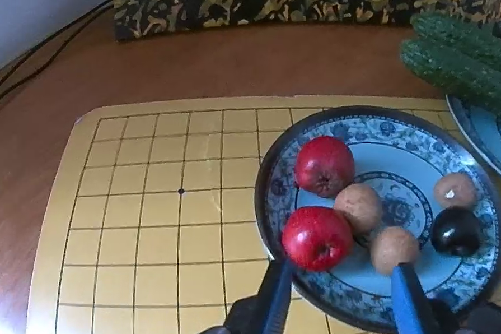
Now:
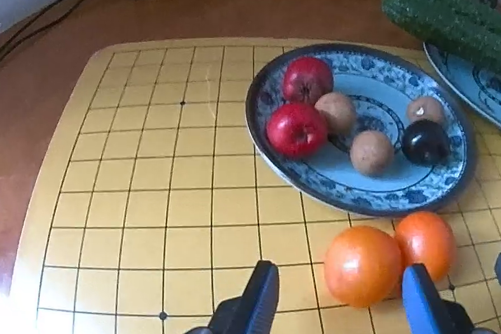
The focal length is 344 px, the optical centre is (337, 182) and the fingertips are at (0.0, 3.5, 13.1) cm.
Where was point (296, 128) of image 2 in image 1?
[317, 243]
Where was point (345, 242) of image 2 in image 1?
out of view
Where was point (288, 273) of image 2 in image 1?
out of view
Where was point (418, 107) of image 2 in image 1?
[448, 188]
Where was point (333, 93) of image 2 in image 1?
[356, 188]
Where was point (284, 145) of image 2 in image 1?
[304, 261]
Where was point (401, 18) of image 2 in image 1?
[423, 71]
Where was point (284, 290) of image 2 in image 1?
out of view
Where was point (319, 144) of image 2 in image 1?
[344, 255]
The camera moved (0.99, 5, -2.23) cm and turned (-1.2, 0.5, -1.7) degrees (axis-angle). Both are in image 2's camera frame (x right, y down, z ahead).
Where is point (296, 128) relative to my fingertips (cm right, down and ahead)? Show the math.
Same point in image 1: (317, 243)
Lens distortion: small
Corrected for the turn = (317, 243) rotated by (1.2, -0.5, 1.7) degrees = (312, 235)
Parallax in y = 235 - 128 = 107 px
Pixels from centre = 235 - 182 = 53 px
Depth = (focal length * move down - pixels from centre * move ahead) / parallax = (344 * 5 - 53 * (-2.23)) / 107 = (1720 - (-118.19)) / 107 = 1838.19 / 107 = 17.2 cm
Right of the camera = (x - centre x) * depth / focal length = (296 - 337) * 17.2 / 344 = -2.0 cm
Down from the camera = (y - centre y) * depth / focal length = (128 - 182) * 17.2 / 344 = -2.7 cm
Offset = (right, down, depth) - fingertips = (-2.0, -2.7, 17.2) - (0.0, 3.5, 13.1) = (-2.0, -6.2, 4.1) cm
Between the fingers? no
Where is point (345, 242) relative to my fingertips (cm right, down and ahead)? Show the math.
Same point in image 1: out of view, so can't triangulate
Depth ≈ 14.0 cm
Right of the camera = (x - centre x) * depth / focal length = (345 - 337) * 14.0 / 344 = 0.3 cm
Down from the camera = (y - centre y) * depth / focal length = (242 - 182) * 14.0 / 344 = 2.4 cm
Offset = (right, down, depth) - fingertips = (0.3, 2.4, 14.0) - (0.0, 3.5, 13.1) = (0.3, -1.1, 0.9) cm
Between the fingers? maybe
